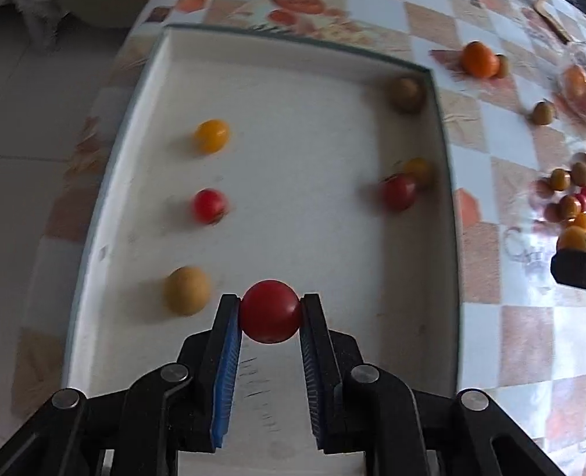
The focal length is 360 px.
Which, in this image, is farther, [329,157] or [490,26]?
[490,26]

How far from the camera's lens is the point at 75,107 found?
0.83m

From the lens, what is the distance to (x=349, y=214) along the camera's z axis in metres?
0.23

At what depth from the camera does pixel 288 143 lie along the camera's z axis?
23.8cm

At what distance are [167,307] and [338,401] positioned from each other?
5.77 inches

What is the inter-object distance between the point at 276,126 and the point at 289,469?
0.22m

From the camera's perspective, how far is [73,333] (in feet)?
0.51

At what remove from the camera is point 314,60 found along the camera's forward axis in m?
0.25

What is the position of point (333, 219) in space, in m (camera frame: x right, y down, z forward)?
(0.026, -0.011, 0.226)

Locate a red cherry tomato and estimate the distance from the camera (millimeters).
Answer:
(270, 311), 109 millimeters

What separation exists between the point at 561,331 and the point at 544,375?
4.2cm

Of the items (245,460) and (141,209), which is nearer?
(245,460)

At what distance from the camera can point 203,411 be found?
2.70 inches

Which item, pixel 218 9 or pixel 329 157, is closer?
pixel 329 157

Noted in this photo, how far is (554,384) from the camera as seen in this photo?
8.66 inches

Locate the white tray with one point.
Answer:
[309, 451]

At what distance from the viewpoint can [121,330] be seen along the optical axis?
186 mm

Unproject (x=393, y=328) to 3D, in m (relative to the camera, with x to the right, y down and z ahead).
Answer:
(0.062, 0.056, 0.212)

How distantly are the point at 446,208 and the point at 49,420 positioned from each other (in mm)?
225
